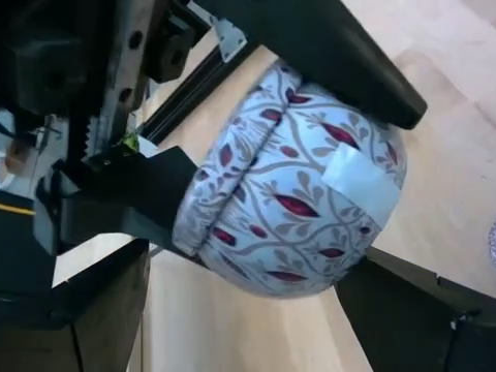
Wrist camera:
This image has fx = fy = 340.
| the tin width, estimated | 4.0 cm |
